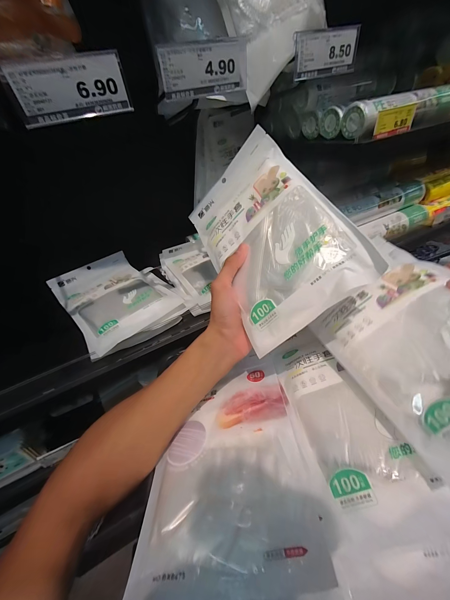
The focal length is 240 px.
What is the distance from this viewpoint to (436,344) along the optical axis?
0.230 m

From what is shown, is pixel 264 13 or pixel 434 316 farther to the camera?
pixel 264 13

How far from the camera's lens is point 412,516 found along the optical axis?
18.9 cm

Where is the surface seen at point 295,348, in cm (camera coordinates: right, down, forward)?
(11.0, 7.5, 37.3)

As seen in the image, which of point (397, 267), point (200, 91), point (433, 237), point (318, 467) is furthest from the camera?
point (433, 237)

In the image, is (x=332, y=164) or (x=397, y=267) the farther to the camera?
(x=332, y=164)

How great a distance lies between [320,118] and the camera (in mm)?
466

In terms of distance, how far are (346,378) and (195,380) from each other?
184mm

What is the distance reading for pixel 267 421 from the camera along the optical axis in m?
0.282

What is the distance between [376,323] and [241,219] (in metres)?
0.210

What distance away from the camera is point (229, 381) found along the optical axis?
352 mm

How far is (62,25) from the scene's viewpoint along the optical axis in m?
0.301

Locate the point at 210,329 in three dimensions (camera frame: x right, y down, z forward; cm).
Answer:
(-1.8, 3.6, 29.6)

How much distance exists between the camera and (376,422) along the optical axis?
0.797 ft

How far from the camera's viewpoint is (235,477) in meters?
0.238

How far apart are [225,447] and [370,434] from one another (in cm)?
15.0

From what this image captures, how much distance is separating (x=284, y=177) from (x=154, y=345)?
1.085 feet

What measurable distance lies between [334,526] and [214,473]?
11.2 cm

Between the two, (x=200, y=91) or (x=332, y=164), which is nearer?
(x=200, y=91)

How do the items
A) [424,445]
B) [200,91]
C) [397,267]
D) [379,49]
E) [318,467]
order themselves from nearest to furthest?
[424,445] → [318,467] → [200,91] → [397,267] → [379,49]

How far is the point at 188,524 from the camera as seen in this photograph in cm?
21.6

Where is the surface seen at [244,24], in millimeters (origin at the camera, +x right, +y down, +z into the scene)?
(26, -365, 318)

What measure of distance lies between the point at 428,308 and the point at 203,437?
28.7 centimetres
